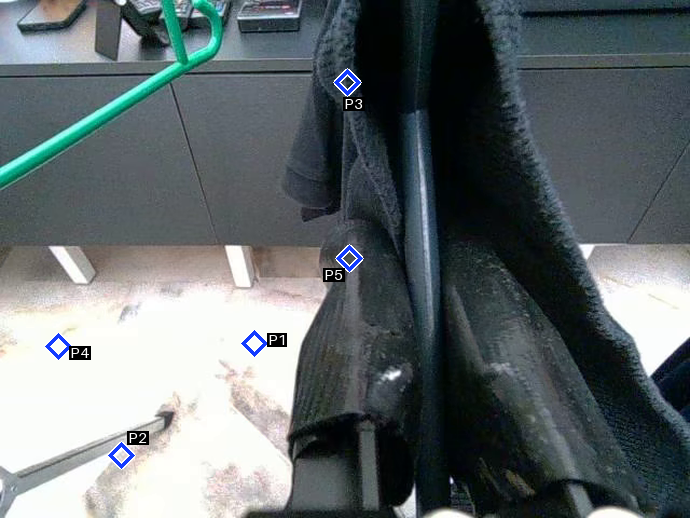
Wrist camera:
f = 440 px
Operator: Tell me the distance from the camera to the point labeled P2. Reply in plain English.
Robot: Along the camera's viewing axis, the point labeled P2 is 29.3 inches out.
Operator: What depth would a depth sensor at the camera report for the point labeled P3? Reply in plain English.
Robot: Measured from the camera, the point labeled P3 is 2.8 inches away.
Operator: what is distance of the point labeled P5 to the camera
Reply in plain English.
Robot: The point labeled P5 sits 2.8 inches from the camera.
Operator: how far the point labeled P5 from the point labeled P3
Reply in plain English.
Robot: Measured point to point, the point labeled P5 and the point labeled P3 are 1.1 inches apart.
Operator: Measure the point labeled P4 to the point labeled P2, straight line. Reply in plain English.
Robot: Measured point to point, the point labeled P4 and the point labeled P2 are 12.5 inches apart.
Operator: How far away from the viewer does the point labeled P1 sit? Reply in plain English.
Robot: The distance between the camera and the point labeled P1 comes out to 35.6 inches.
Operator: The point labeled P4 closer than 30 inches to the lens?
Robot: no
